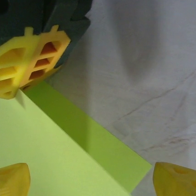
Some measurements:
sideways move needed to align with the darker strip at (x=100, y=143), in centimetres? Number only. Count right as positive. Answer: 0.7
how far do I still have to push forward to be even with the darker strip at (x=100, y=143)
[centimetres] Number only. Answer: 2.9
